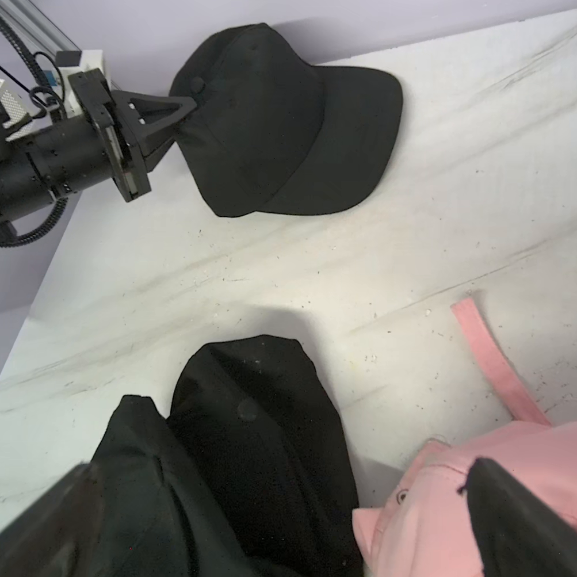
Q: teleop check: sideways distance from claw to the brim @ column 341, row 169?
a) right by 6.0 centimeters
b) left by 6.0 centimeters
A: a
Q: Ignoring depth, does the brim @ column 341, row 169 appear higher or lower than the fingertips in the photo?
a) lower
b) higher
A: b
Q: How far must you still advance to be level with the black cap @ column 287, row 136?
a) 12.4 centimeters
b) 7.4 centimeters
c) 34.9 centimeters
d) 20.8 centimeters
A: c
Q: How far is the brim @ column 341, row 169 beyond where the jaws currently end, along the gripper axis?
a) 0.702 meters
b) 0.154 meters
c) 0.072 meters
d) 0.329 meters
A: d
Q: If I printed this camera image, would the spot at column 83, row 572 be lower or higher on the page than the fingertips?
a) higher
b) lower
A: b
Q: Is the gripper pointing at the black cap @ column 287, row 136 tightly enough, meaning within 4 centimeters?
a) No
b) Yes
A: b
